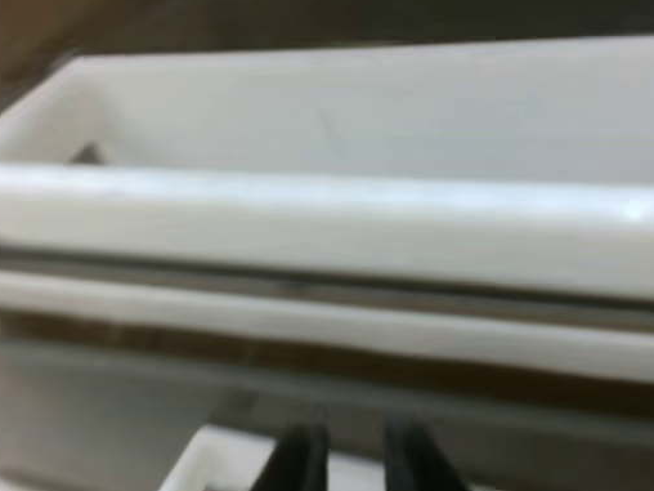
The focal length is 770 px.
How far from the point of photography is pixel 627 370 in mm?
132

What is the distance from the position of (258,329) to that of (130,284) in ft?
0.10

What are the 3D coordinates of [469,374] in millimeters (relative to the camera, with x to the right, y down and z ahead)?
(27, 24, 146)

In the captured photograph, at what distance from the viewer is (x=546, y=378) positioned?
140mm

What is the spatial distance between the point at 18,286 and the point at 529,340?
11.3 centimetres

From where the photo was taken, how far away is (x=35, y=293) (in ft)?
0.57

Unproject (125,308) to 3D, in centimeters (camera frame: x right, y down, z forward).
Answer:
(-4.4, 1.4, 16.8)

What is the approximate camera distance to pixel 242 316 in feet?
0.52

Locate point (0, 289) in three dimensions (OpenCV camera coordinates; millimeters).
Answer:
(-75, 10, 179)

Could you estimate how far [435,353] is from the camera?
14.5 cm

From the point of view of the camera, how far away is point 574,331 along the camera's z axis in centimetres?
13.1

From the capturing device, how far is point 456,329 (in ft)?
0.46

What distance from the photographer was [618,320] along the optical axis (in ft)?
0.42

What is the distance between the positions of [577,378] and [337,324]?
44 millimetres

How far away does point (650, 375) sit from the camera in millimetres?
131
